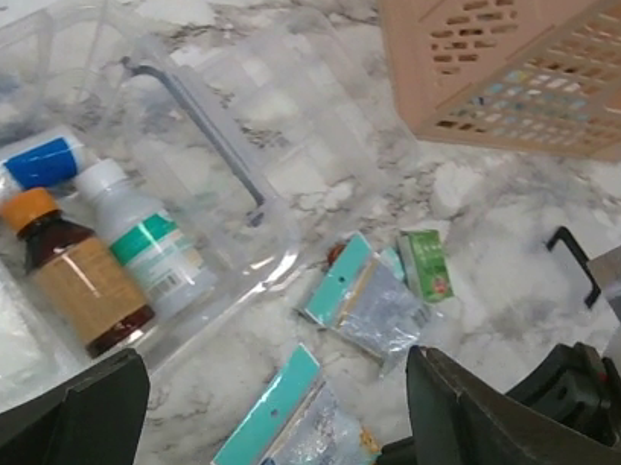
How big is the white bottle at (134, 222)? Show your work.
Real size ≈ 9.8 cm
Edge pixels: (93, 165), (190, 301)
Size in pixels = √((190 − 93)² + (301 − 165)²) = 167 px
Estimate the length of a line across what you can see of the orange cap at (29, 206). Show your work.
Real size ≈ 2.7 cm
Edge pixels: (5, 220), (49, 196)
Size in pixels = √((49 − 5)² + (220 − 196)²) = 50 px
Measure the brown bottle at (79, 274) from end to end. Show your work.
Real size ≈ 9.8 cm
Edge pixels: (19, 195), (126, 337)
Size in pixels = √((126 − 19)² + (337 − 195)²) = 178 px
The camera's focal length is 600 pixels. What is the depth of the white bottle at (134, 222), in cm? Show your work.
Distance = focal length × real size / size in pixels = 600 × 9.8 / 167 = 35.2 cm
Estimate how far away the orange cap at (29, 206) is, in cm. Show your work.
Distance = focal length × real size / size in pixels = 600 × 2.7 / 50 = 32.4 cm
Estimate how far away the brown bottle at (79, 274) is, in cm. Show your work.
Distance = focal length × real size / size in pixels = 600 × 9.8 / 178 = 33.0 cm
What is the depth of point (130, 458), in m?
0.132
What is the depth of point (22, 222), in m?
0.327
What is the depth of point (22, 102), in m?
0.374
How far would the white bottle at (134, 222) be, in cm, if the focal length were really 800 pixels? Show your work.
Distance = focal length × real size / size in pixels = 800 × 9.8 / 167 = 46.9 cm
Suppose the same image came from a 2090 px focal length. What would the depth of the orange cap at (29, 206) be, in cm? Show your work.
Distance = focal length × real size / size in pixels = 2090 × 2.7 / 50 = 112.9 cm
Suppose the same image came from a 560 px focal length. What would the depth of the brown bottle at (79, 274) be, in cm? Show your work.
Distance = focal length × real size / size in pixels = 560 × 9.8 / 178 = 30.8 cm
